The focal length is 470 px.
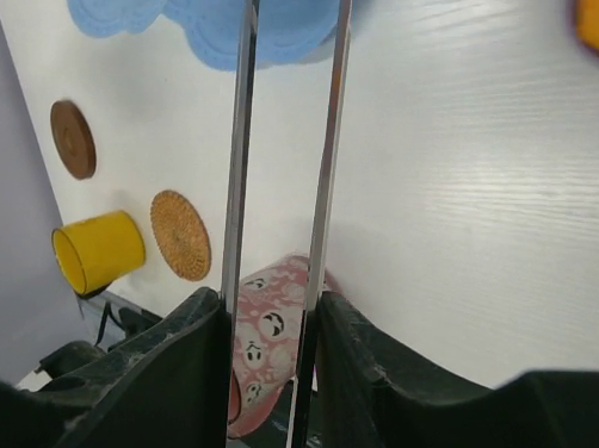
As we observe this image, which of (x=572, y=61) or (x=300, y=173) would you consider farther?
(x=300, y=173)

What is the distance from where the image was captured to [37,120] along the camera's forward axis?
27.92 inches

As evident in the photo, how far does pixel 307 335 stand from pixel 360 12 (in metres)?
0.23

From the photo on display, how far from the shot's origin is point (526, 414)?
33mm

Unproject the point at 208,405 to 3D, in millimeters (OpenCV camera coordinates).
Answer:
(-21, 43, 108)

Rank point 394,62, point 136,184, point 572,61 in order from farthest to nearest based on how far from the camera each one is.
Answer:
point 136,184
point 394,62
point 572,61

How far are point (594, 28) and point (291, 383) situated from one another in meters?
0.38

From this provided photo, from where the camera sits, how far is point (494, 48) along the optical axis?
0.801 feet

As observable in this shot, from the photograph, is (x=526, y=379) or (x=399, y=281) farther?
(x=399, y=281)

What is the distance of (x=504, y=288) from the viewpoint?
0.927 feet

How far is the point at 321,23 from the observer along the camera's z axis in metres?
0.29

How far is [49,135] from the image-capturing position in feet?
2.27

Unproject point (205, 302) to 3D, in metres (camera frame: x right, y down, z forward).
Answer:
(-0.024, 0.020, 0.119)

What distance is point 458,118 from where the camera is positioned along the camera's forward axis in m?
0.27

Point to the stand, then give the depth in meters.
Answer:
(286, 26), 0.319 meters

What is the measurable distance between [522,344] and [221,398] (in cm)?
22.9

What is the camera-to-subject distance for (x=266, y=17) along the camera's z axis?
32.9cm

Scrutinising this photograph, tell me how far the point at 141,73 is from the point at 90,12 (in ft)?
0.60
